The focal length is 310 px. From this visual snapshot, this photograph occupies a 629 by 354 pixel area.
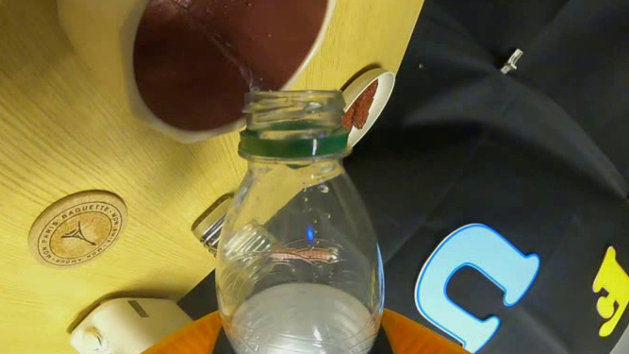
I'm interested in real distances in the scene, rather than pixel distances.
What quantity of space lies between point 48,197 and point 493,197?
828mm

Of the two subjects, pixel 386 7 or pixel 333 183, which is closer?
pixel 333 183

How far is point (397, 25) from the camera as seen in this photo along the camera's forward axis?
0.448 meters

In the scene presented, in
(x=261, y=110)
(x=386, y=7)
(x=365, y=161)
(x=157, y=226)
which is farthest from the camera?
(x=365, y=161)

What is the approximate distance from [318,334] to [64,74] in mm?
188

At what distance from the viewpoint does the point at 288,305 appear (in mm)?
89

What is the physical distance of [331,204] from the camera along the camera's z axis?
0.300 ft

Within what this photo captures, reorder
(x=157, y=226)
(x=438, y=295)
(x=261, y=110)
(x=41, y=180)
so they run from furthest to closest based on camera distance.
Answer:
(x=438, y=295)
(x=157, y=226)
(x=41, y=180)
(x=261, y=110)

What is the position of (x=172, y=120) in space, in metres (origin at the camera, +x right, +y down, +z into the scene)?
(-0.045, -0.021, 0.089)

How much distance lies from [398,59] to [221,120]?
60.6 centimetres

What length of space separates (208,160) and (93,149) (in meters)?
0.142

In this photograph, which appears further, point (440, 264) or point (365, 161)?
point (365, 161)

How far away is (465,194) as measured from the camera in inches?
27.10

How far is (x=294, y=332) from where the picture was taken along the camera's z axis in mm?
90

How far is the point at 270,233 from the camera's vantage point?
9.0 centimetres

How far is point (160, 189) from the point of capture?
0.273 m

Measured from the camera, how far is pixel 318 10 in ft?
0.345

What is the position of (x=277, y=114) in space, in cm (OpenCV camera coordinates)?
(-1.0, -2.0, 8.5)

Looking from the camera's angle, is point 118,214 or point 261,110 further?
point 118,214

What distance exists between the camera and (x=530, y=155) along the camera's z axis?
0.737 meters

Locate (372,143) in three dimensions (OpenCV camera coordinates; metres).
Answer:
(0.141, -0.093, 0.742)

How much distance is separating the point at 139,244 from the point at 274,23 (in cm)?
29.6
